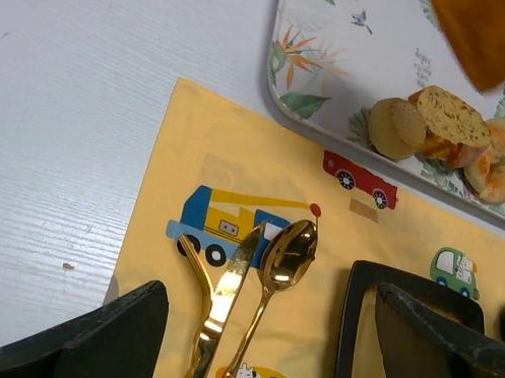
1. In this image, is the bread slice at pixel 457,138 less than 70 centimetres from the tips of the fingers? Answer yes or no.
Yes.
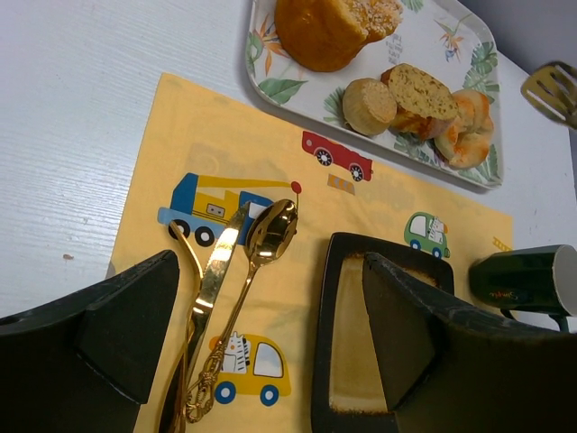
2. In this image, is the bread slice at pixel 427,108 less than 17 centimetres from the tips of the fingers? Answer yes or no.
No.
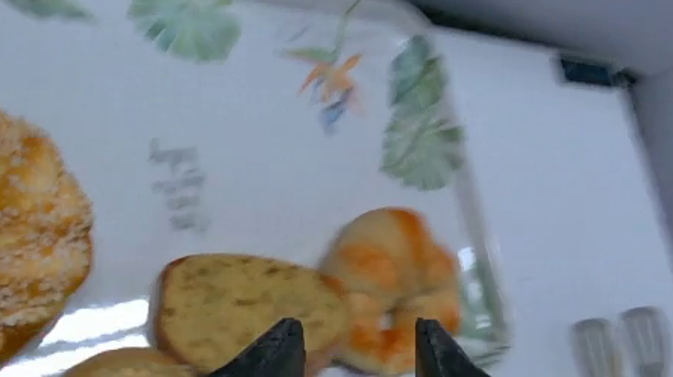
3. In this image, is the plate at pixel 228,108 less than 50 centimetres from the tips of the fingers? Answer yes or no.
Yes.
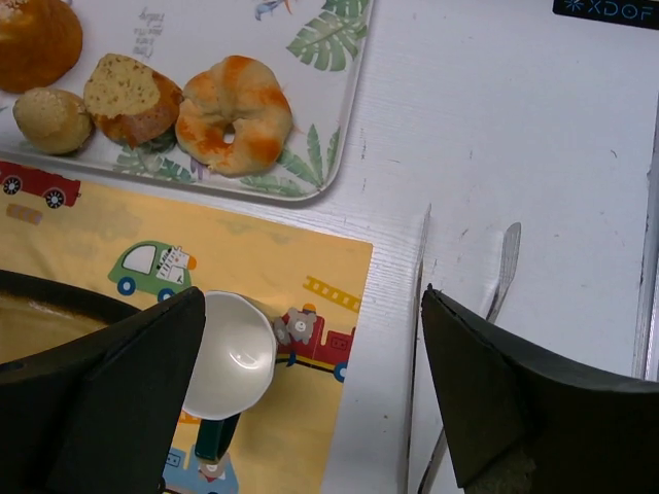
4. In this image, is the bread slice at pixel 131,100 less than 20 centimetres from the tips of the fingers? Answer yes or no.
No.
